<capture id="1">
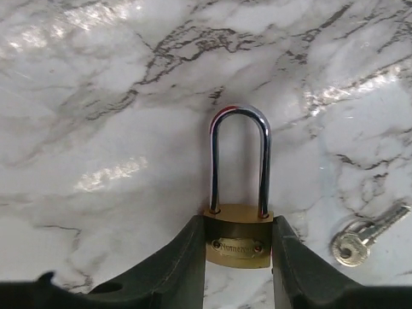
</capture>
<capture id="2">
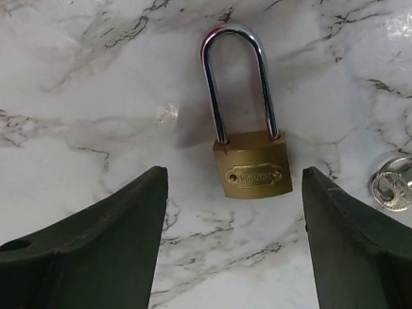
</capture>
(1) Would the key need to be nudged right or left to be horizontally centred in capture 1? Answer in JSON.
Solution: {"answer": "left"}
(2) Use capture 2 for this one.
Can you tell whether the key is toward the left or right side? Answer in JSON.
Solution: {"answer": "right"}
